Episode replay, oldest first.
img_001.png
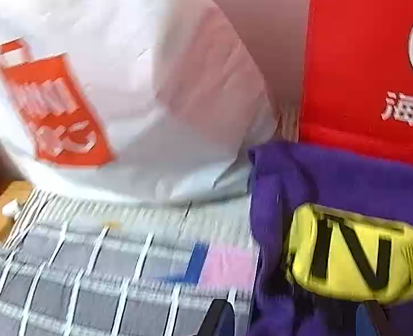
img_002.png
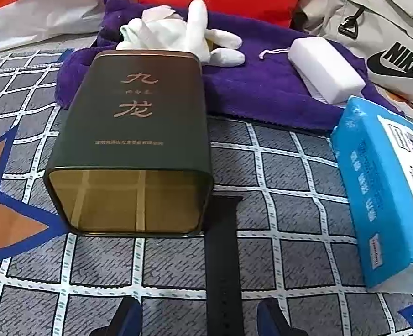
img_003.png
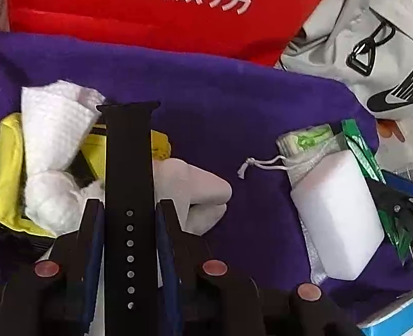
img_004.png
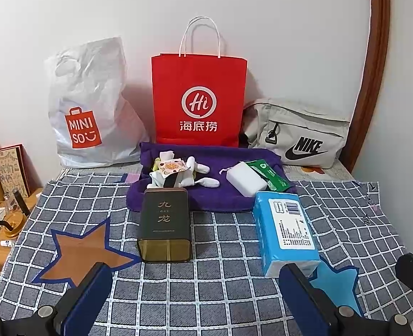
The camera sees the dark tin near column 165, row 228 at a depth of 31.1 cm.
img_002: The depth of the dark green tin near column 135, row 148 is 12.1 cm.
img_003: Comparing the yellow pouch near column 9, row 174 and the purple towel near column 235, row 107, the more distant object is the purple towel.
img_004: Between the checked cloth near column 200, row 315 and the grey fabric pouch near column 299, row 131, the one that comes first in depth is the checked cloth.
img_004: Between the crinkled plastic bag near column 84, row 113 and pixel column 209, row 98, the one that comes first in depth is the crinkled plastic bag near column 84, row 113.
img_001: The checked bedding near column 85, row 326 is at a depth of 23.9 cm.
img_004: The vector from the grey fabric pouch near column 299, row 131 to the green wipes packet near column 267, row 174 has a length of 18.2 cm.
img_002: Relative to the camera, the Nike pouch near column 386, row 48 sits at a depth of 36.1 cm.
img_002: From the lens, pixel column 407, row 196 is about 15.0 cm away.
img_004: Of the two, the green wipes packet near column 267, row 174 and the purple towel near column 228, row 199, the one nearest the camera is the purple towel.
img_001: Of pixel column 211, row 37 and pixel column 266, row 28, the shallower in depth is pixel column 211, row 37.
